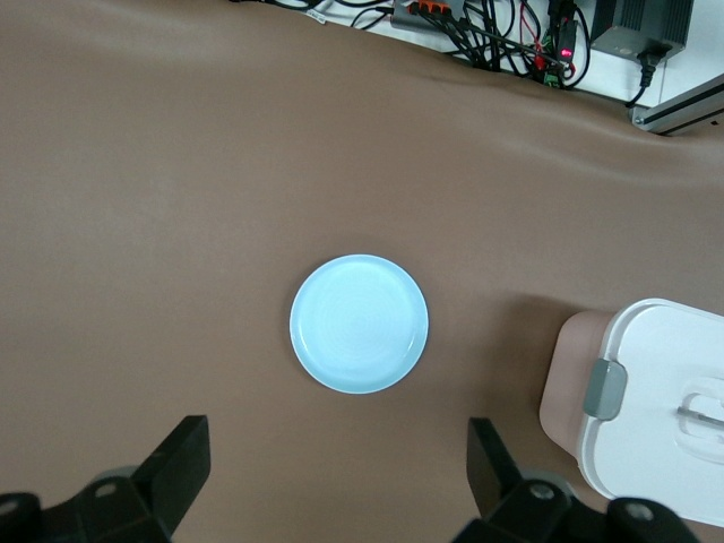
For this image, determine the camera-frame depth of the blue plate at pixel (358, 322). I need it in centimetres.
59.8
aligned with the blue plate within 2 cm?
No
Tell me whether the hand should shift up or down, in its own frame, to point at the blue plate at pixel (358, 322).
down
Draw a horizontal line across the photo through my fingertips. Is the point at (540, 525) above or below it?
Below
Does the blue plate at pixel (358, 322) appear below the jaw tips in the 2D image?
No
